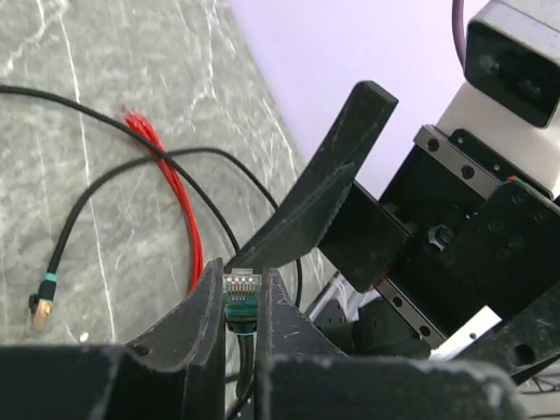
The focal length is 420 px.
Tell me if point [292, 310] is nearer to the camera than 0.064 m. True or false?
false
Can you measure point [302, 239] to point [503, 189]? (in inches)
4
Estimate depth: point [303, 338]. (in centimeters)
8
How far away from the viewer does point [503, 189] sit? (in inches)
7
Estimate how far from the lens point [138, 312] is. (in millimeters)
355
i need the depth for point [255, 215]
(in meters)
0.56
